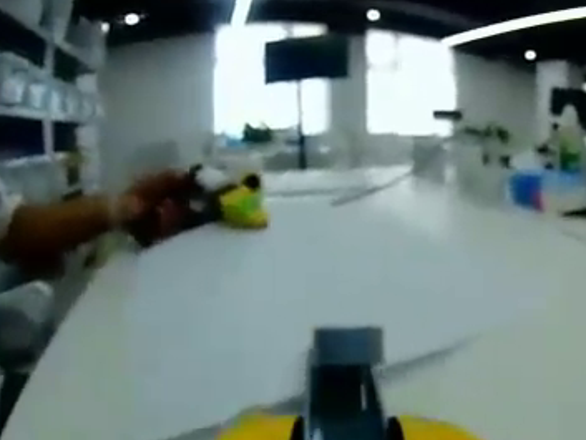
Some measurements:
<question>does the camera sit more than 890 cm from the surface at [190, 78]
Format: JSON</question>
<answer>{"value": false}</answer>
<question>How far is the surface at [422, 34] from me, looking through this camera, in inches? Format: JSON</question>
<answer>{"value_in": 179.4}</answer>
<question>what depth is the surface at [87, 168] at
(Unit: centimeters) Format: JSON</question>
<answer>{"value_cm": 285.8}</answer>
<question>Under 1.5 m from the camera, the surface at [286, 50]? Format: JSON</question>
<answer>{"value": false}</answer>
